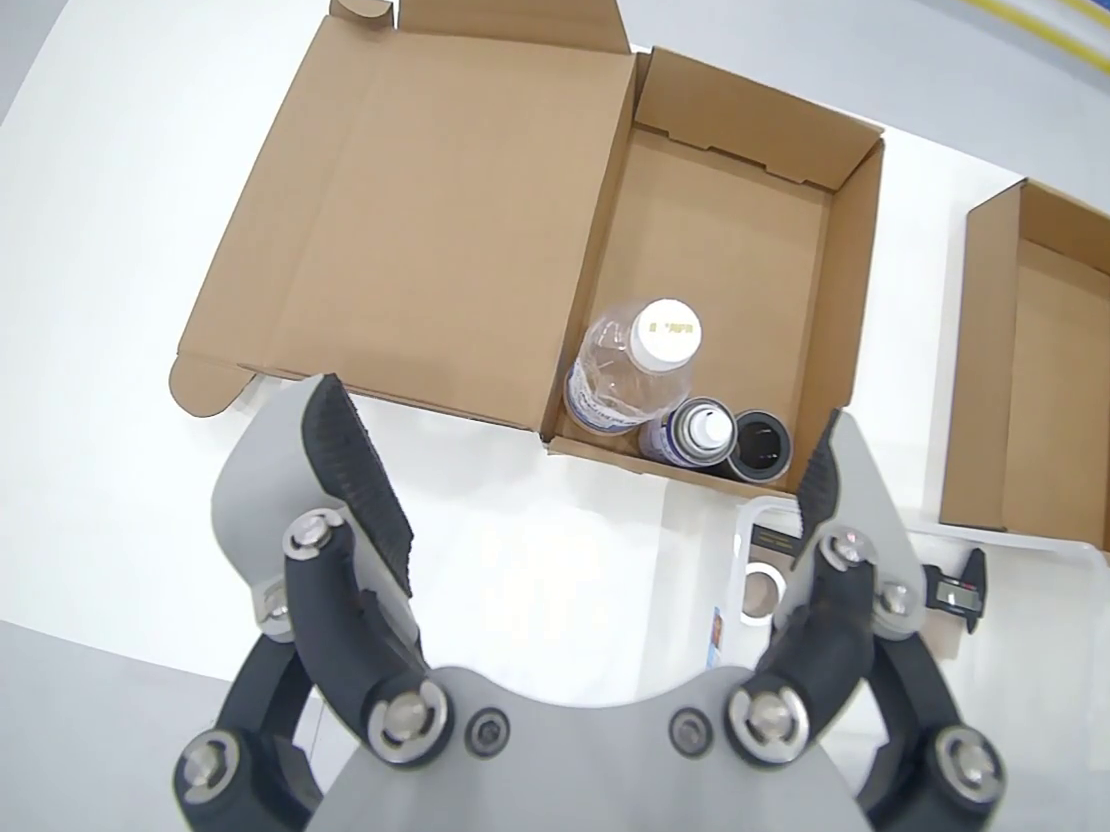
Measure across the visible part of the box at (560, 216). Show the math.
True span: about 49.4 cm
Opposite edges: (251, 172), (869, 260)
Span in pixels = sqrt((869 - 251)^2 + (260 - 172)^2) = 624 px
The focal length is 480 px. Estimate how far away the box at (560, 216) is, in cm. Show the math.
Depth = focal length * true span / span in pixels = 480 * 49.4 / 624 = 38.0 cm
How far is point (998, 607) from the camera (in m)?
0.420
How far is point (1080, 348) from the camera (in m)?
0.473
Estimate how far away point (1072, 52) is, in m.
1.720
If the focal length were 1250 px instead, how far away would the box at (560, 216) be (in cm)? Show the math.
Depth = focal length * true span / span in pixels = 1250 * 49.4 / 624 = 99.0 cm
